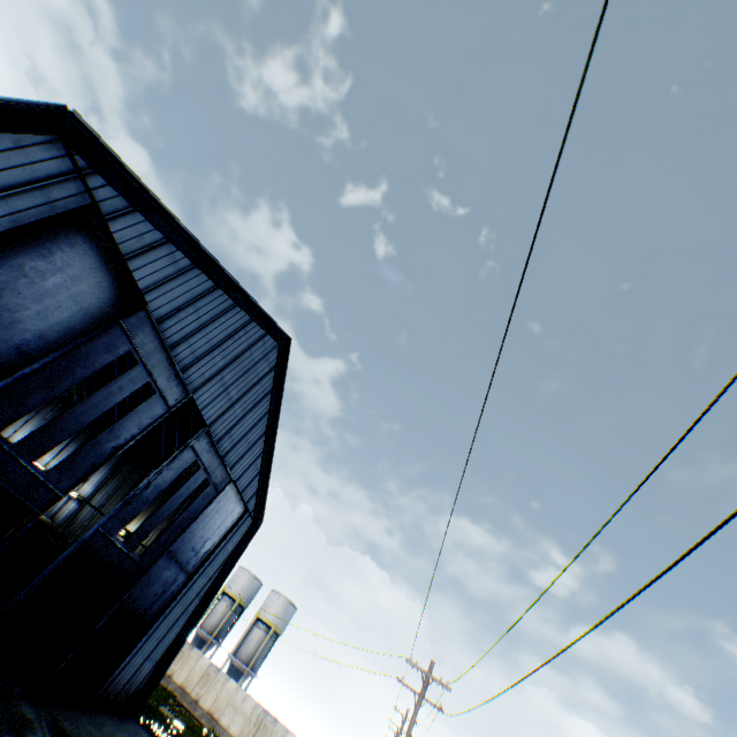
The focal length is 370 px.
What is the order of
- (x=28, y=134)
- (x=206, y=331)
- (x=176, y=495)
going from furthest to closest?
(x=176, y=495), (x=206, y=331), (x=28, y=134)

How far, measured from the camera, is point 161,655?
20625 millimetres

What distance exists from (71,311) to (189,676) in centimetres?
4111

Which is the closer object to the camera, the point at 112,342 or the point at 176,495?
the point at 112,342

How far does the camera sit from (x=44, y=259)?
10.5m

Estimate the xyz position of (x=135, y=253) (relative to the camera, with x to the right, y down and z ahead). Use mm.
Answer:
(-7737, -3802, 12227)

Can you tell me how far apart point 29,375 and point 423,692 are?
2016cm

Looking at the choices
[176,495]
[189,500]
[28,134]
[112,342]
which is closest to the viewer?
[28,134]

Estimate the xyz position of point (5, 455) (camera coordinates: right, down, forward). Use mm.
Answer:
(-10560, 2527, 10711)

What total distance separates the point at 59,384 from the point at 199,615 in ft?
59.1

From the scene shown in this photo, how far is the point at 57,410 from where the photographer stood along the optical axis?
32938 mm

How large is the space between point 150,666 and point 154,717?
822 cm

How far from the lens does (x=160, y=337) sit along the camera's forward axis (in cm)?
1389

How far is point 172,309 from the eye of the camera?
555 inches

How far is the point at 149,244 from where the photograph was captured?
12523 mm

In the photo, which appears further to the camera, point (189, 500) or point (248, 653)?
point (248, 653)

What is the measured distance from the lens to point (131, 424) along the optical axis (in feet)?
46.0

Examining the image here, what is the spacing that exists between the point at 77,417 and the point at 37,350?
2.43 metres

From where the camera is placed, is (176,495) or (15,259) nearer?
(15,259)

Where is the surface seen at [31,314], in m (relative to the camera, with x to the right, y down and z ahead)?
(-9.78, -1.56, 10.70)

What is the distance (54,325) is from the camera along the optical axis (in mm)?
11297

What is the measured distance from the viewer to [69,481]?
1264 centimetres

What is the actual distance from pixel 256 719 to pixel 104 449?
117ft
